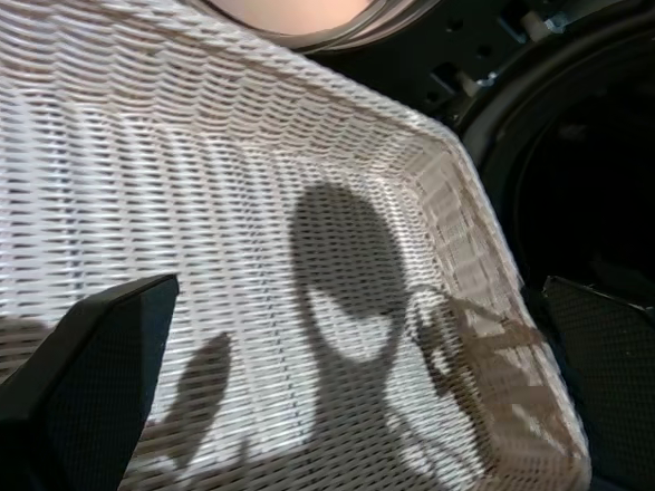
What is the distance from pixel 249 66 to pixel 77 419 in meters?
0.229

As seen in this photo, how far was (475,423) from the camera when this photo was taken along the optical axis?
0.375 m

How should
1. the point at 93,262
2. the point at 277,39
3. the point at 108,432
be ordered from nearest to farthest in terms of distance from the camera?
the point at 108,432 → the point at 93,262 → the point at 277,39

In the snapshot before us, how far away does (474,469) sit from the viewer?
13.67 inches

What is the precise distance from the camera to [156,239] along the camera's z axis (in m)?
0.233

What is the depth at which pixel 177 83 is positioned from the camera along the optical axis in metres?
0.243

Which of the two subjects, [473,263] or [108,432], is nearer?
[108,432]

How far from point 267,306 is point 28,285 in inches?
5.00

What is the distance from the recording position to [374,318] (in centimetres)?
33.4

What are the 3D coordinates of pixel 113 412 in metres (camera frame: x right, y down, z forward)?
(-0.039, 0.031, 0.078)

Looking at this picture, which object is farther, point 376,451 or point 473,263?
point 473,263

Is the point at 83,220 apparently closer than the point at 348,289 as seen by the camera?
Yes

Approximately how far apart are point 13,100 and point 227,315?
0.492 ft

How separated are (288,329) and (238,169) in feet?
0.362

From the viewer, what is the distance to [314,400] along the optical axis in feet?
0.880

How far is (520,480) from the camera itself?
0.341m

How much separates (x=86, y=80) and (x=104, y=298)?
181mm

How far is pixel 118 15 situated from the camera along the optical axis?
0.200 meters

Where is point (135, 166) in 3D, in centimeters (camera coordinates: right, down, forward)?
(-10.6, -4.3, 23.8)

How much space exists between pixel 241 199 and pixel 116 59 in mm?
105

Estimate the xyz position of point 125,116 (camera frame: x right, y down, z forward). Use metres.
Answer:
(-0.114, -0.073, 0.242)

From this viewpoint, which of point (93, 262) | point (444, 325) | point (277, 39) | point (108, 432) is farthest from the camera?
point (444, 325)

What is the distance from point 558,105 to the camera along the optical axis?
36.3 cm
